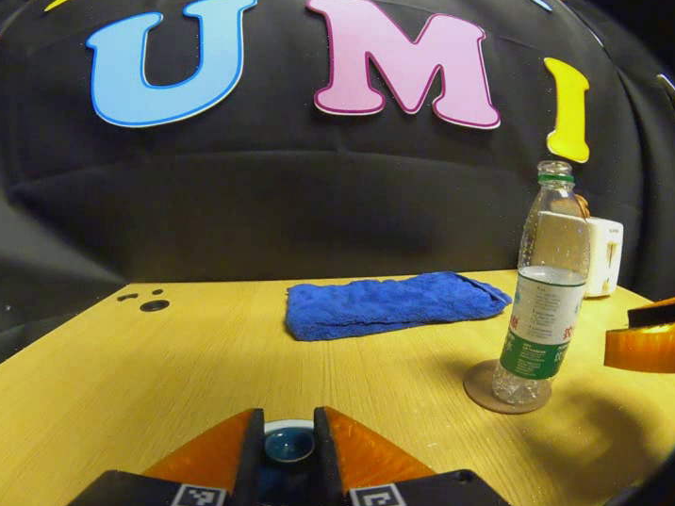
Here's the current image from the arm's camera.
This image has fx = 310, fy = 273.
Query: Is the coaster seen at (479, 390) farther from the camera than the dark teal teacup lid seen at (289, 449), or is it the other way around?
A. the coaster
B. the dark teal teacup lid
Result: A
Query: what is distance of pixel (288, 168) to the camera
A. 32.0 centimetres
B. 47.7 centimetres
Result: B
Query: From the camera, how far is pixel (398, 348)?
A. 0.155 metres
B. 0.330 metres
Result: B
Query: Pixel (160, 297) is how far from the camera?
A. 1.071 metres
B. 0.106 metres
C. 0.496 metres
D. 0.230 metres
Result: C
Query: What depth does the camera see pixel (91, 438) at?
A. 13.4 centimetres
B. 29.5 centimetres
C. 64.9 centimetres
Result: A
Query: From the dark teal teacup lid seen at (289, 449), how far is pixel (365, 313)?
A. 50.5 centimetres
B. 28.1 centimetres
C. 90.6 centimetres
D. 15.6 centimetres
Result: B
